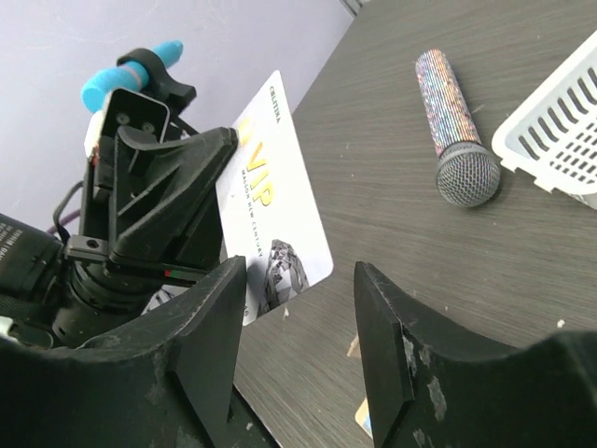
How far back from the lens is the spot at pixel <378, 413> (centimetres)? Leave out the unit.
10.0

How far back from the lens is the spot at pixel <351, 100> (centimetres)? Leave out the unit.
62.8

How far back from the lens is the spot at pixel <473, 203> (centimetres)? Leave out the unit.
32.5

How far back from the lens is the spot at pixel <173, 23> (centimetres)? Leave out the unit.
69.9

